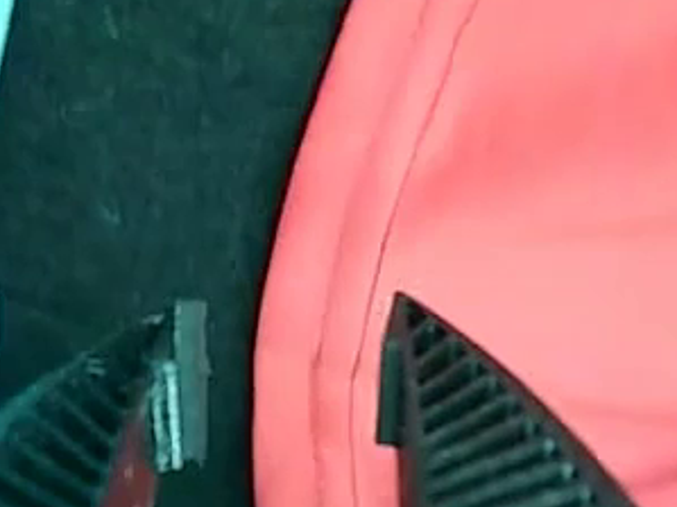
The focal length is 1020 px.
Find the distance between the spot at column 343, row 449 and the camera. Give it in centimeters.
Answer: approximately 17.6 cm
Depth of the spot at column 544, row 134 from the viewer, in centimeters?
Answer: approximately 16.6 cm
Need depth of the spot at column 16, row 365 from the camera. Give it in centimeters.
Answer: approximately 17.3 cm
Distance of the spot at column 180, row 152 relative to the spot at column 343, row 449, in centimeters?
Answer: approximately 5.7 cm
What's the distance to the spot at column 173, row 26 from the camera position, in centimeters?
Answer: approximately 16.0 cm
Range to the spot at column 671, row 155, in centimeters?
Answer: approximately 17.0 cm
